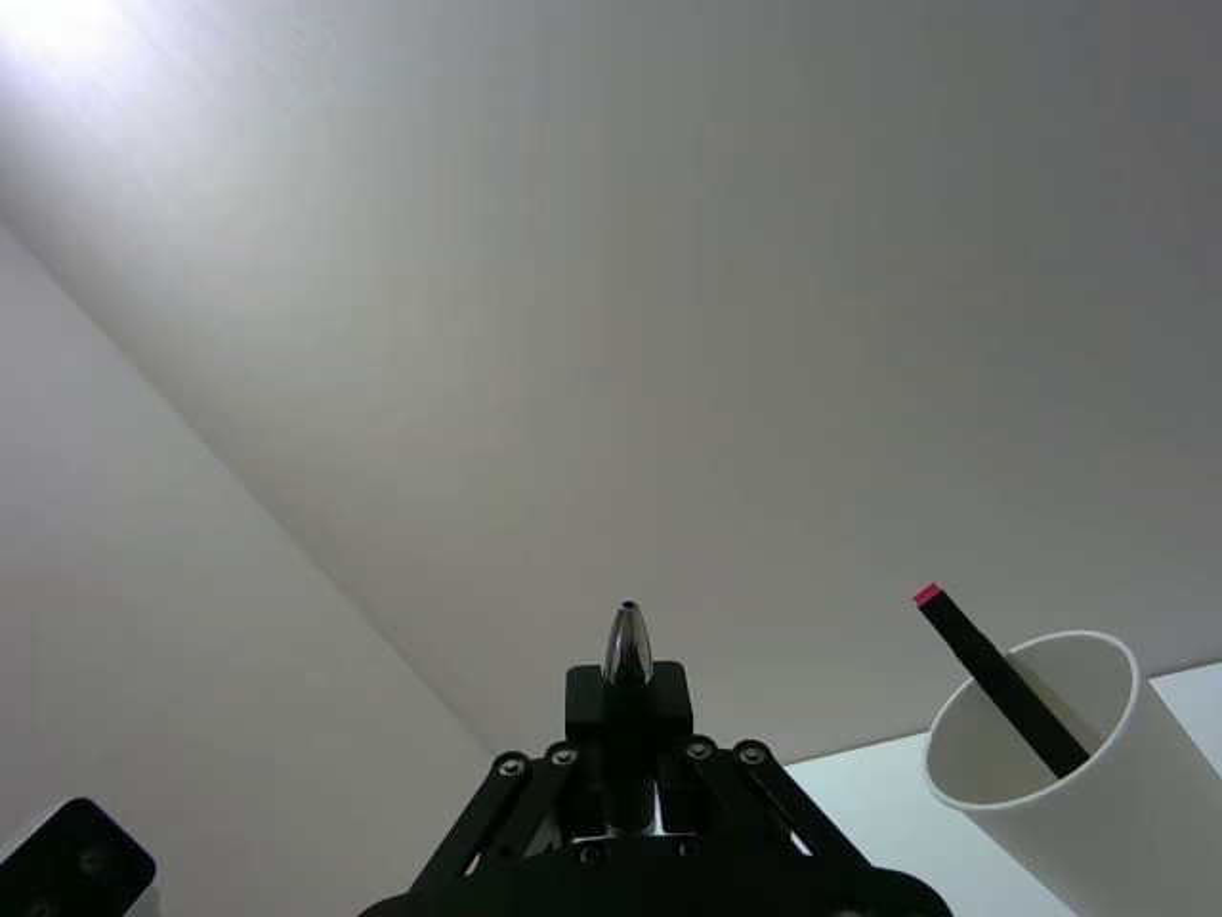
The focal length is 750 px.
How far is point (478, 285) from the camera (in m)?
0.531
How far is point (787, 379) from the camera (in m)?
0.443
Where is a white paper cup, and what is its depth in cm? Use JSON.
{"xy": [1121, 835], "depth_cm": 23.7}
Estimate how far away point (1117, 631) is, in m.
0.410
